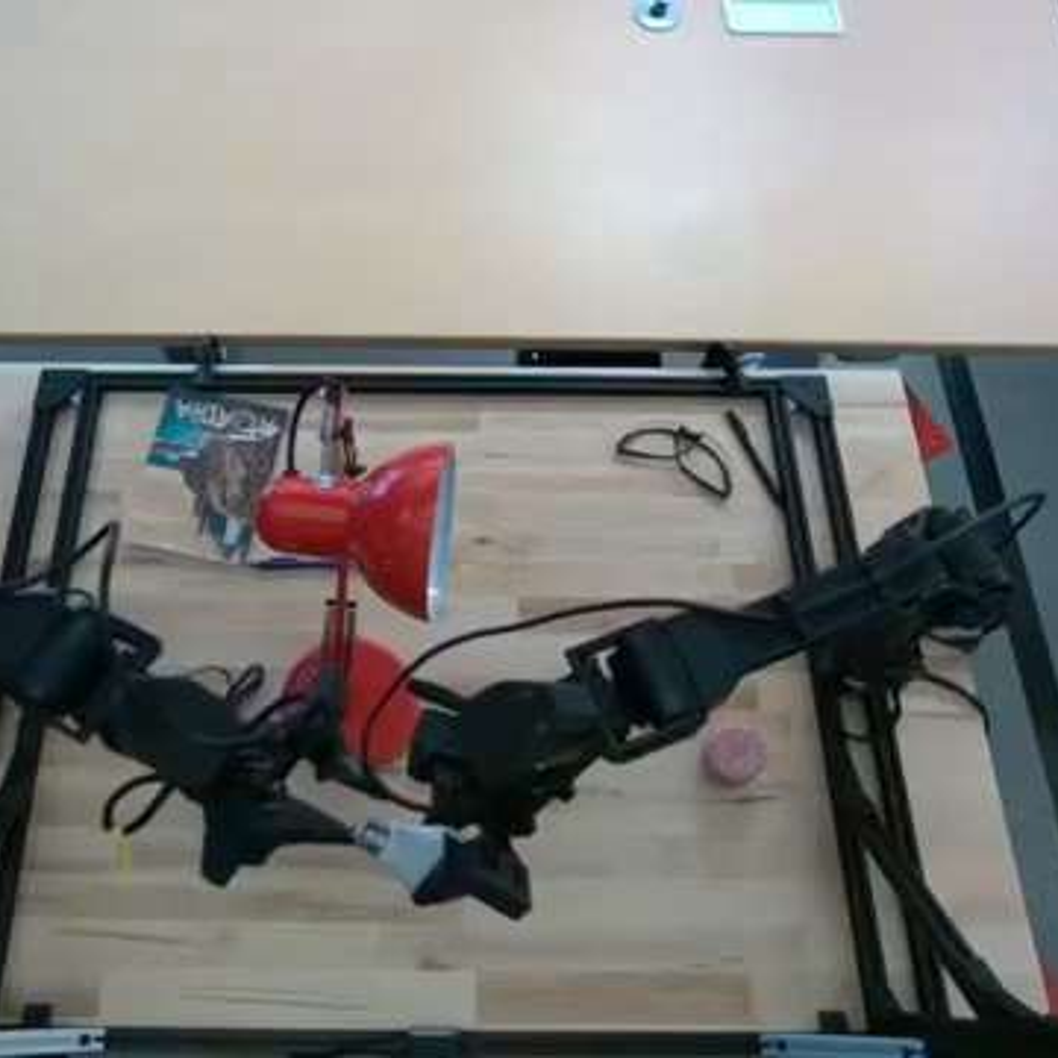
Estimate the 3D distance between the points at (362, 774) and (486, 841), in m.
0.10
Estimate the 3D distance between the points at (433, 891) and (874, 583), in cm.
37.7
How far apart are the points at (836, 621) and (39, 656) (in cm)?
51.7
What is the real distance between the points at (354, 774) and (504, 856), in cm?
11.9
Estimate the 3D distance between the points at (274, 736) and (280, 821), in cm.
7.6
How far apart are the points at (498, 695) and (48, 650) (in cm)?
29.0
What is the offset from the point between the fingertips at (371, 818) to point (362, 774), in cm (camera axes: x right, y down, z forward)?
-0.5, -3.9, -2.1
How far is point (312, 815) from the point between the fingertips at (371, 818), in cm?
4.4
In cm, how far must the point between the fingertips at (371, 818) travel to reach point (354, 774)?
5.5
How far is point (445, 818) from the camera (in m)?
0.74
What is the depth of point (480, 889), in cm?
60.7
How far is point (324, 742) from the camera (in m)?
0.63
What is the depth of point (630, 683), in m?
0.62
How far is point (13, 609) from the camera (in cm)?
61.5
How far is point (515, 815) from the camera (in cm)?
66.4
